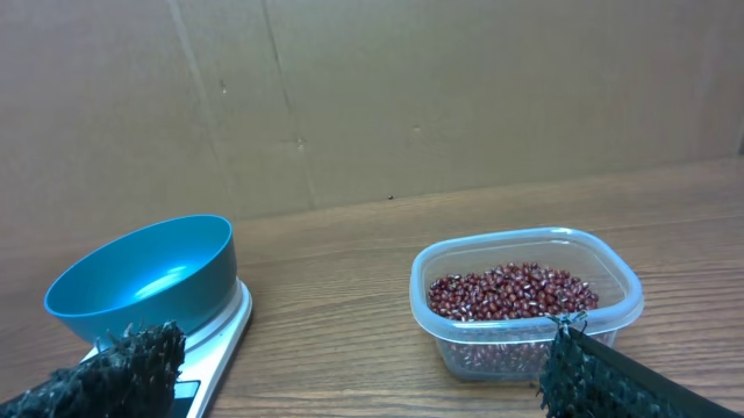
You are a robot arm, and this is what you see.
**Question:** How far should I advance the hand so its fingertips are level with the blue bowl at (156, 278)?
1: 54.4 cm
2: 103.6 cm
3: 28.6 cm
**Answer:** 3: 28.6 cm

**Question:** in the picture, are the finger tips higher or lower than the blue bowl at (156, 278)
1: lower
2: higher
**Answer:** 1: lower

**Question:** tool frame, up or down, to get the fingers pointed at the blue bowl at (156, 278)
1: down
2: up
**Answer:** 1: down

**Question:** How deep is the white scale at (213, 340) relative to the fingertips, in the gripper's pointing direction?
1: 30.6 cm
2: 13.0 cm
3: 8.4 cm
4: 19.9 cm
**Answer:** 4: 19.9 cm

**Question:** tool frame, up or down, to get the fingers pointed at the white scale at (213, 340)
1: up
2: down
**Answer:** 2: down

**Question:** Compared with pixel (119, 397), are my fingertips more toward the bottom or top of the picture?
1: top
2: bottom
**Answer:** 1: top

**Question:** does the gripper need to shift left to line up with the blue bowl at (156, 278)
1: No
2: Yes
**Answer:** 2: Yes

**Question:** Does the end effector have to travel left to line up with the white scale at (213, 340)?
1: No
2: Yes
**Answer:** 2: Yes

